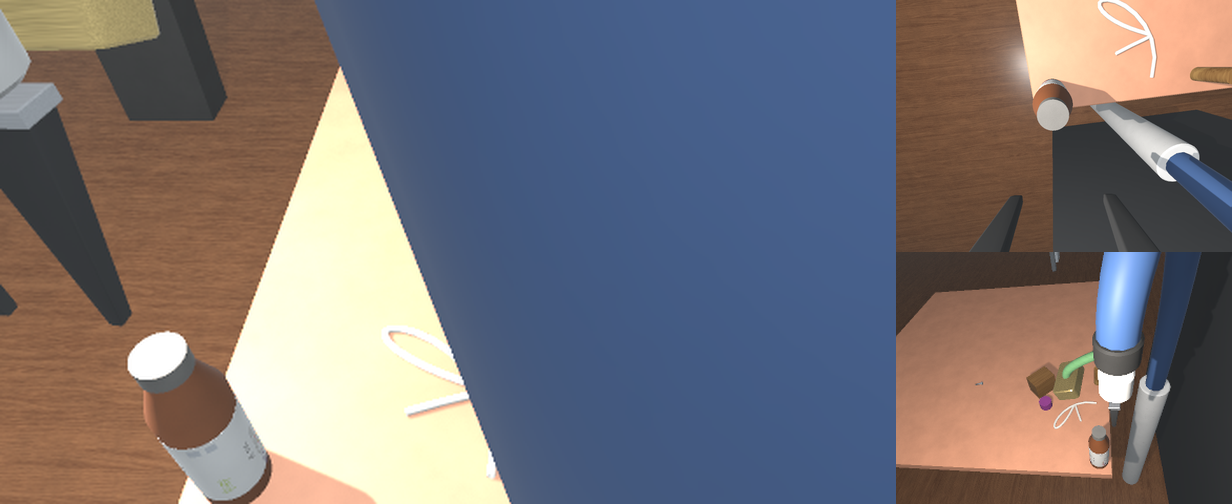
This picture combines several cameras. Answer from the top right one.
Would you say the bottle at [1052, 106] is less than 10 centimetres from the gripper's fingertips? Yes.
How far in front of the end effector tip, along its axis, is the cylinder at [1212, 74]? 18.5 centimetres.
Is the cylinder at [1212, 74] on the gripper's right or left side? Right.
